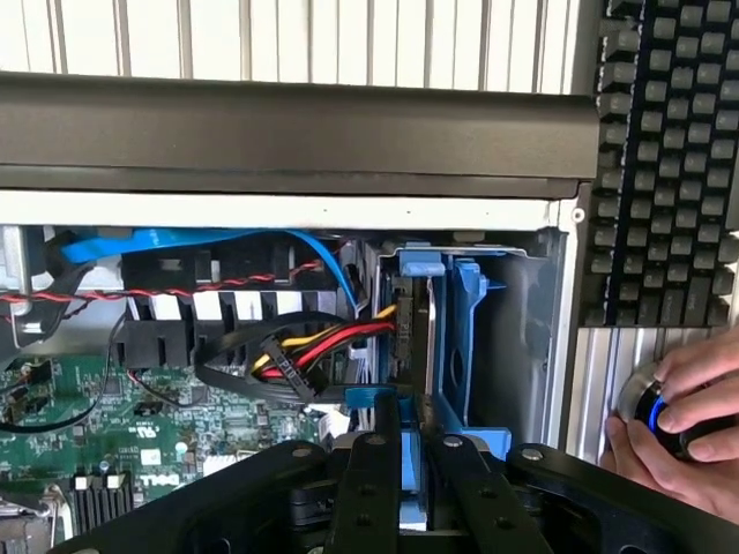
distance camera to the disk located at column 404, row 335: 18 cm
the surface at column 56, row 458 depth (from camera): 32 cm
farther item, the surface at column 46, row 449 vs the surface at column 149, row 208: the surface at column 46, row 449
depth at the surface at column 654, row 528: 8 cm
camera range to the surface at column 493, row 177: 16 cm
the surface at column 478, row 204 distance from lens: 16 cm
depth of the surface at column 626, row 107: 29 cm
